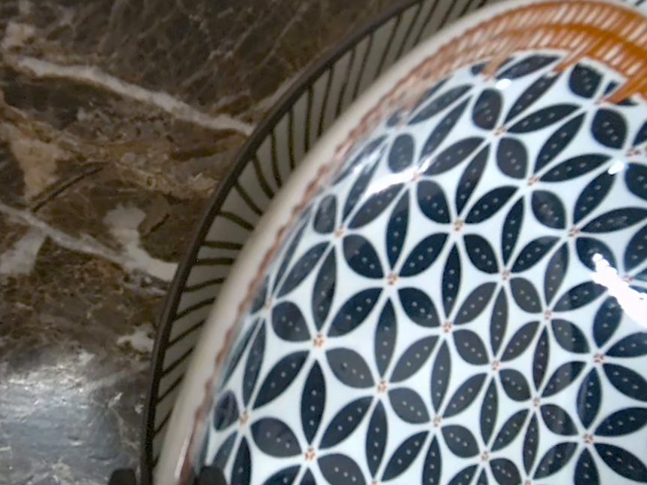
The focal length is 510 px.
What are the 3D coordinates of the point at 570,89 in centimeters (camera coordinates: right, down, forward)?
(6.0, -3.8, 15.6)

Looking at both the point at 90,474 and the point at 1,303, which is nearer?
the point at 1,303

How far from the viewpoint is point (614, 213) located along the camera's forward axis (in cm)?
18.5

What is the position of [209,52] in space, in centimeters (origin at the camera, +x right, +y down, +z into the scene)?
(-3.1, -4.9, 13.4)

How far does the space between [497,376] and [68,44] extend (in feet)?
0.51

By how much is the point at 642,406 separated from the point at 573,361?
0.086 feet

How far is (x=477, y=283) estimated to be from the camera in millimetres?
170

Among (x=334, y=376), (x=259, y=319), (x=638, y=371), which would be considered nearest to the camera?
(x=259, y=319)

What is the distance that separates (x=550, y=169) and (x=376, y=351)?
0.07 meters

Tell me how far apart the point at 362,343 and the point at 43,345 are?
8.6 centimetres

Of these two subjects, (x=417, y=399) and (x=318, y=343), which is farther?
(x=417, y=399)

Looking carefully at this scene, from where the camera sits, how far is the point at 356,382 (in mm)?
143

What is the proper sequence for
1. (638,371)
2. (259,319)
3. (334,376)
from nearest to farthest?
(259,319) < (334,376) < (638,371)

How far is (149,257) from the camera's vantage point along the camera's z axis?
0.447 feet

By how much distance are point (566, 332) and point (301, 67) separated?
116mm

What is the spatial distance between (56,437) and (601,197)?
0.17 meters

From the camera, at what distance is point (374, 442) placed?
150mm

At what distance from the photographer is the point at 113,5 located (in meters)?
0.12

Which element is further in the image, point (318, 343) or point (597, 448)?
point (597, 448)

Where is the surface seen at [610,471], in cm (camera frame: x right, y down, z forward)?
(8.6, 6.8, 20.4)

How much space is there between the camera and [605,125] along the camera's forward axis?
16.8cm

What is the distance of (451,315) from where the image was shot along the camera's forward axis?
16.5 centimetres

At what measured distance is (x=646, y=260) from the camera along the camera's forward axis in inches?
7.63
